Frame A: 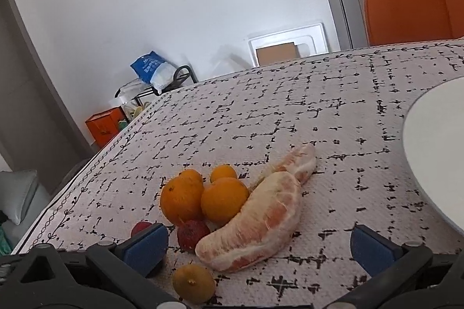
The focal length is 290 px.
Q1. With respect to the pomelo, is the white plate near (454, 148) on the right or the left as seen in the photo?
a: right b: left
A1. a

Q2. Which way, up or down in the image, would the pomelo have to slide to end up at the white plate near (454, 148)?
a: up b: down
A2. a

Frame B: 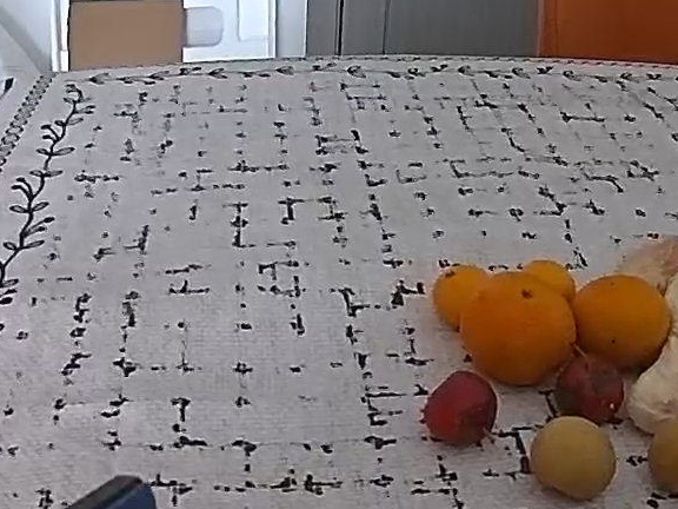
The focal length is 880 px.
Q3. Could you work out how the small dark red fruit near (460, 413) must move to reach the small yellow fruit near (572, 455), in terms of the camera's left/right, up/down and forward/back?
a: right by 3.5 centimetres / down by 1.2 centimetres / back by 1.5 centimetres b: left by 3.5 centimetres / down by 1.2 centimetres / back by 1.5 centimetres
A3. a

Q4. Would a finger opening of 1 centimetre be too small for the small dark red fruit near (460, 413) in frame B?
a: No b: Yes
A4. b

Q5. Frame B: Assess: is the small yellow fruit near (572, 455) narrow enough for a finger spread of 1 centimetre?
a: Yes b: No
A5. b

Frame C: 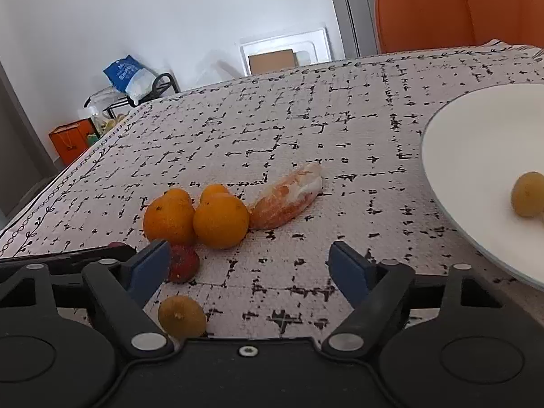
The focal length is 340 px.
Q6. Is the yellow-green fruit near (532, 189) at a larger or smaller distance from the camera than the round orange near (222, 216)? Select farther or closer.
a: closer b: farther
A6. a

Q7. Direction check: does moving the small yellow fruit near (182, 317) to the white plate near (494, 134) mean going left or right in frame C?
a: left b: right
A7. b

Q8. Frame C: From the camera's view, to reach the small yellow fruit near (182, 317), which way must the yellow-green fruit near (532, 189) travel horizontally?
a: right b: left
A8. b

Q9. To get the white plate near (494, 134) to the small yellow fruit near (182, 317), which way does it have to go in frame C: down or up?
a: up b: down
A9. b

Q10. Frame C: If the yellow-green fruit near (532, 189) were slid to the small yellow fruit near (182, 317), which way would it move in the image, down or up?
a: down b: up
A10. a

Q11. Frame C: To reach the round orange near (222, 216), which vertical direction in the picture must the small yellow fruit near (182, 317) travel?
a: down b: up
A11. b

